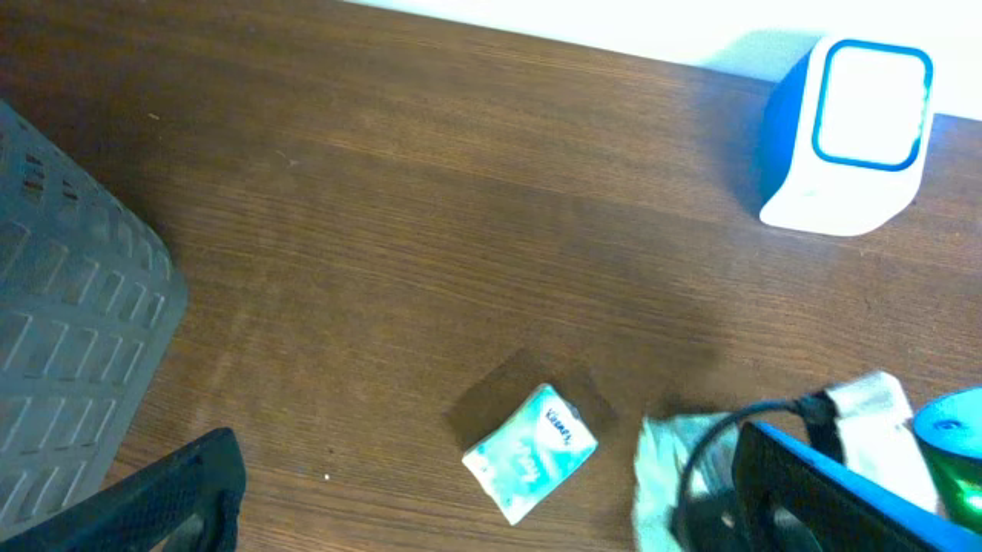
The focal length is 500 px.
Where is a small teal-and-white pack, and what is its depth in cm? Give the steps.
Position in the image: (530, 454)
Endpoints: (487, 492), (576, 411)
Apparent size = √((576 − 487)² + (492 − 411)²) = 120 px
True size ≈ 7.7 cm
Distance = focal length × true size ÷ apparent size = 500 × 7.7 ÷ 120 = 32.1 cm
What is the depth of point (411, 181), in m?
0.40
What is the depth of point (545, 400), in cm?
32.6
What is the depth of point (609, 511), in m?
0.34
